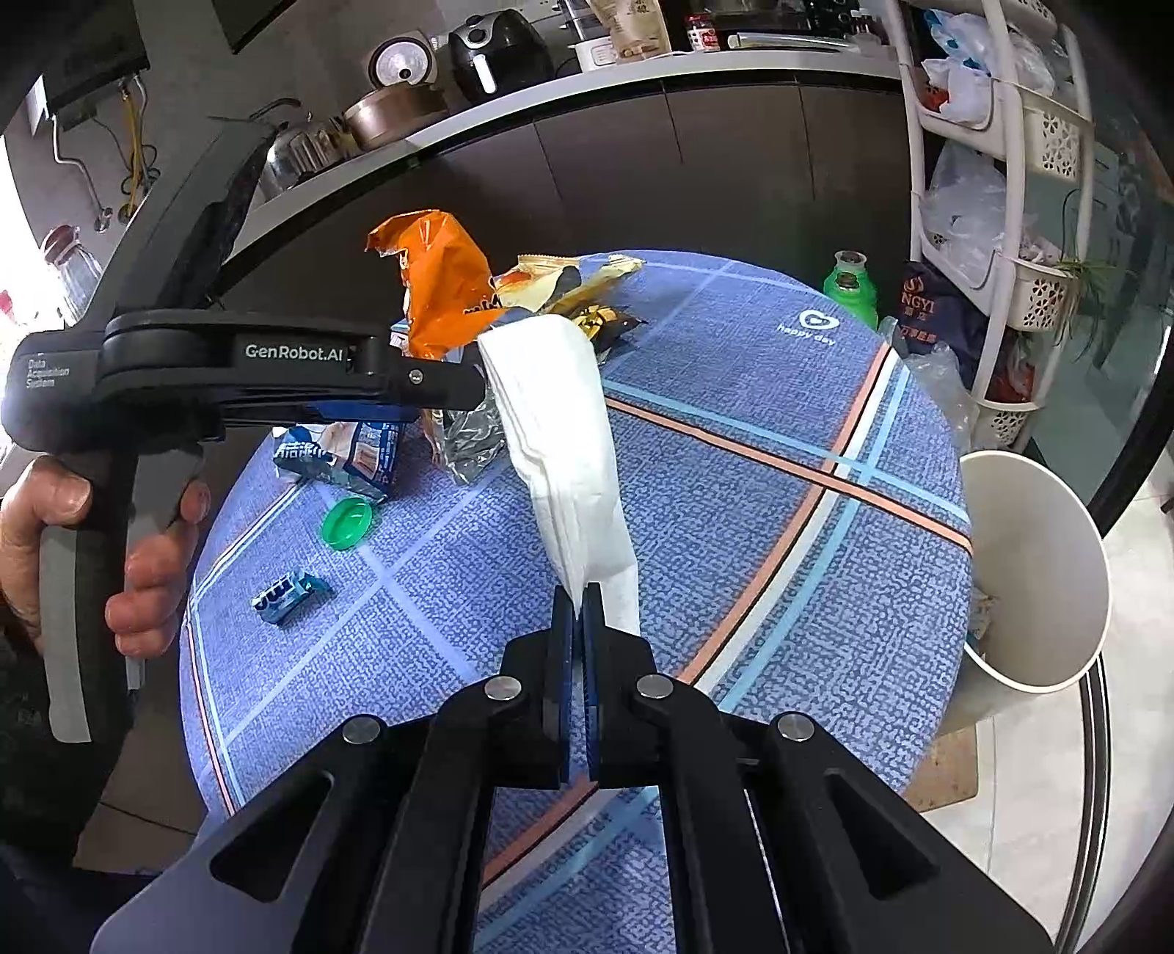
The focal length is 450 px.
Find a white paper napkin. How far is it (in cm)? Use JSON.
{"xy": [566, 448], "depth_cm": 12.2}
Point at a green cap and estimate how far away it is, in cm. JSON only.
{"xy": [347, 523], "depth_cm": 25.9}
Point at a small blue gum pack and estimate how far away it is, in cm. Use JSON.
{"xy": [290, 588], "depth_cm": 22.6}
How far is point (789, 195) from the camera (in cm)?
79.7
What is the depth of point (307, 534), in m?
0.275
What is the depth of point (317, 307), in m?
0.662
